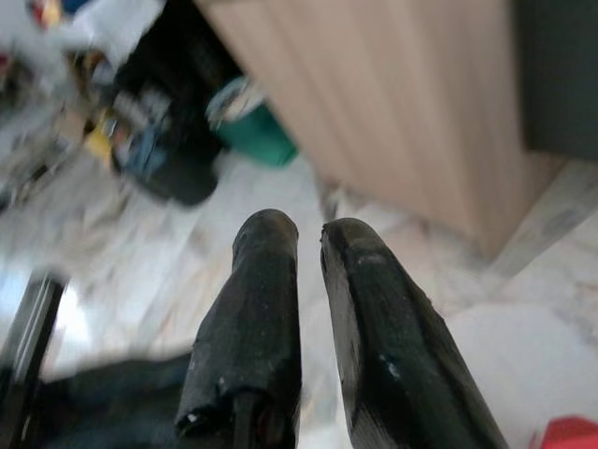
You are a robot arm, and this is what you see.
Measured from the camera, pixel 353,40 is 0.579 m away.
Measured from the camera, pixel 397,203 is 0.978 m away.
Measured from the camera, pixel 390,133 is 0.732 m away.
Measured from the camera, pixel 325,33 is 0.613 m away.
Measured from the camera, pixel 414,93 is 0.583 m away.
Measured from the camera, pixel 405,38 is 0.503 m away.
